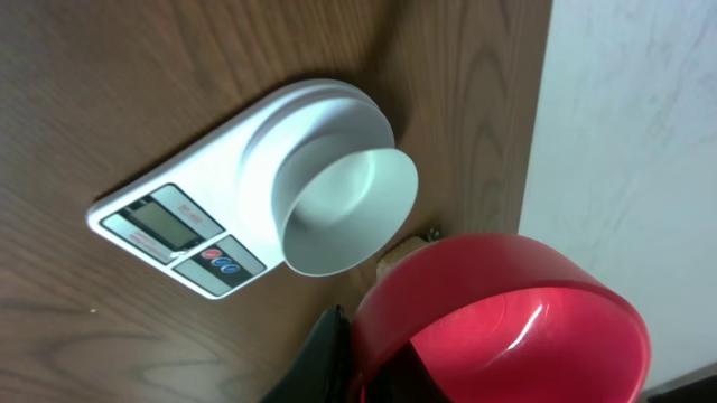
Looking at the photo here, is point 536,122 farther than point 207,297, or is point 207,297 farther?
point 536,122

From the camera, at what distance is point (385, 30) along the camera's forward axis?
0.290m

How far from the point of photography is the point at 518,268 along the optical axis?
76 mm

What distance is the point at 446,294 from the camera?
0.241 feet

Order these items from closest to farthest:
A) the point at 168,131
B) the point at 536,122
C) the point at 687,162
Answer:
1. the point at 168,131
2. the point at 687,162
3. the point at 536,122

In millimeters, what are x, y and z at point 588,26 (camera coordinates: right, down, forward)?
(233, -180, 369)

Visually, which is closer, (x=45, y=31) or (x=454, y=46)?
(x=45, y=31)

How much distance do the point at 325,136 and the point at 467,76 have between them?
201 millimetres

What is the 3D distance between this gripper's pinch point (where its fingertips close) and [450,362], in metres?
0.043

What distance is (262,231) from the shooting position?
31.3cm

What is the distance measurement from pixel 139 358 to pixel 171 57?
300 mm

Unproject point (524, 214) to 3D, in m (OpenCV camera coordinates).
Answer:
(0.319, 0.024, 0.709)

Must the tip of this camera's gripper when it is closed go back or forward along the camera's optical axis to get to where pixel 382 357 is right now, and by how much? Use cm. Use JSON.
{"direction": "back", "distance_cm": 2.7}

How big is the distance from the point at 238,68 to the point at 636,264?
599 mm

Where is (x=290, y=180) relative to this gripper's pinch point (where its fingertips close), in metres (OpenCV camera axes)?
(-0.046, -0.048, 0.146)

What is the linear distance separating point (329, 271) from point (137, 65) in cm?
19.3

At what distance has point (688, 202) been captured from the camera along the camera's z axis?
40.1cm

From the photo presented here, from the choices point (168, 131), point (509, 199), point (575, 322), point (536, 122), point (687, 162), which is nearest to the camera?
point (575, 322)

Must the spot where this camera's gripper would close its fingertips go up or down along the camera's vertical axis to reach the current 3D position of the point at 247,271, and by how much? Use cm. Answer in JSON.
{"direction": "down", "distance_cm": 3.1}

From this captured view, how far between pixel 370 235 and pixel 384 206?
0.095 ft

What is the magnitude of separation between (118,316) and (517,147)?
0.531 m

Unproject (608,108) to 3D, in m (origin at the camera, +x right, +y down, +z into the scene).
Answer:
(0.281, -0.107, 0.410)

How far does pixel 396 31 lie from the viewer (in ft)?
0.970

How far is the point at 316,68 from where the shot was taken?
10.86 inches

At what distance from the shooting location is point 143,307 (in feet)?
1.054

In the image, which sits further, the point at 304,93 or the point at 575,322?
the point at 304,93

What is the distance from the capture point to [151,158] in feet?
0.808
